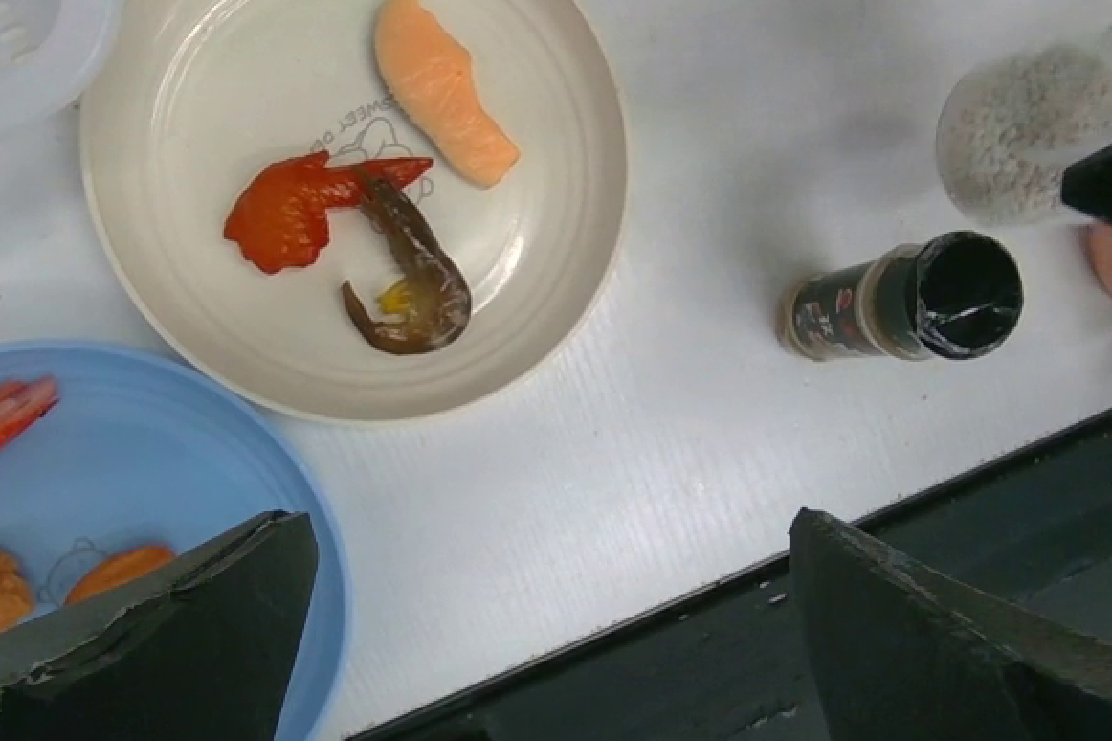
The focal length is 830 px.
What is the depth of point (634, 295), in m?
0.353
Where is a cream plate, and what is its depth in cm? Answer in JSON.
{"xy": [238, 85], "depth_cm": 31.3}
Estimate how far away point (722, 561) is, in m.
0.371
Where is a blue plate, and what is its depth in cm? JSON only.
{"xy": [154, 462], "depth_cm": 32.0}
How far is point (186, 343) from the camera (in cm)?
29.9
